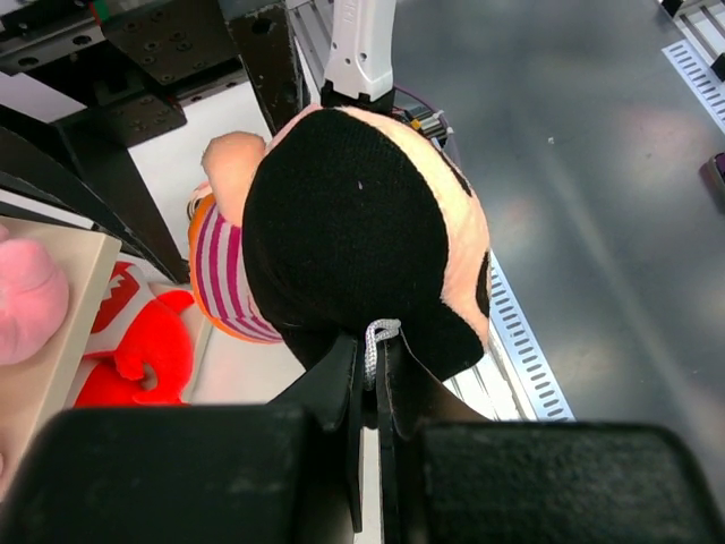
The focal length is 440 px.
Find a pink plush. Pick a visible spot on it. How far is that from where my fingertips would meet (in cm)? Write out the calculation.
Where the fingertips would meet: pixel (371, 329), depth ≈ 14.9 cm
Pink plush: pixel (34, 286), depth ≈ 33.3 cm
Forward = object depth − fingertip depth = 33.3 − 14.9 = 18.4 cm
Right of the fingertips ≈ -25.5 cm
Down from the fingertips ≈ -0.9 cm
Distance = √(forward² + right² + down²) = √(18.4² + (-25.5)² + (-0.9)²) = 31.5 cm
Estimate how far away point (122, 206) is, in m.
0.206
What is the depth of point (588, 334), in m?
0.533
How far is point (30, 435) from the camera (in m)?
0.353
